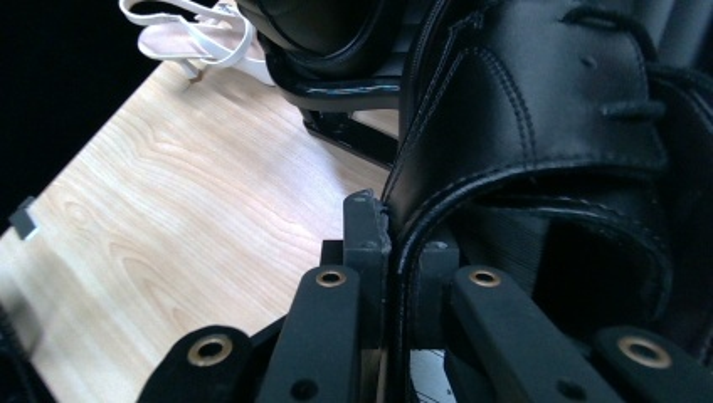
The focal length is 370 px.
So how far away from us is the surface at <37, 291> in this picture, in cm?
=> 38.8 cm
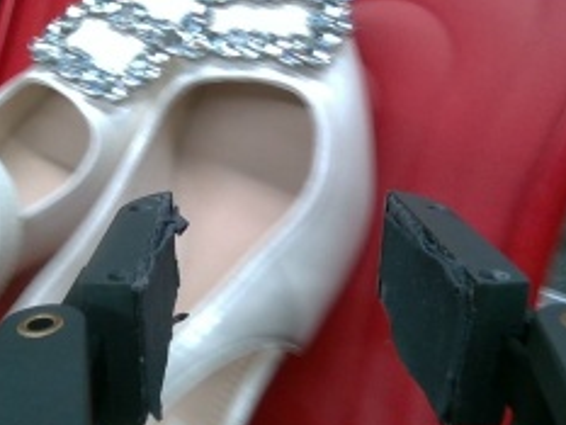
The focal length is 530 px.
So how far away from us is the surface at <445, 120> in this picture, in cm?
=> 18.6 cm
